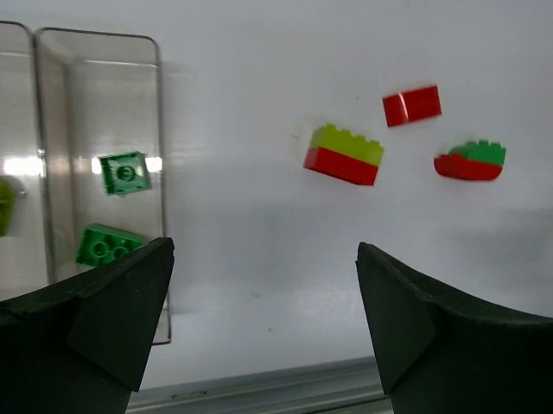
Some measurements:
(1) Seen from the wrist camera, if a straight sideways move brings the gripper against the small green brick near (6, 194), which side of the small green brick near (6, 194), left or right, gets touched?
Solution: Right.
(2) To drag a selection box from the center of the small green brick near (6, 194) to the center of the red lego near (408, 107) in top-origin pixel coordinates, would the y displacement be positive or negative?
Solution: Negative.
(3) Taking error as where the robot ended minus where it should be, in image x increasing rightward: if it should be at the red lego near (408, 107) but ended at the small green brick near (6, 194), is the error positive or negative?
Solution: Negative.
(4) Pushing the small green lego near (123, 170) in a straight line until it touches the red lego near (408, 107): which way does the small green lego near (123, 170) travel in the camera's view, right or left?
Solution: Right.
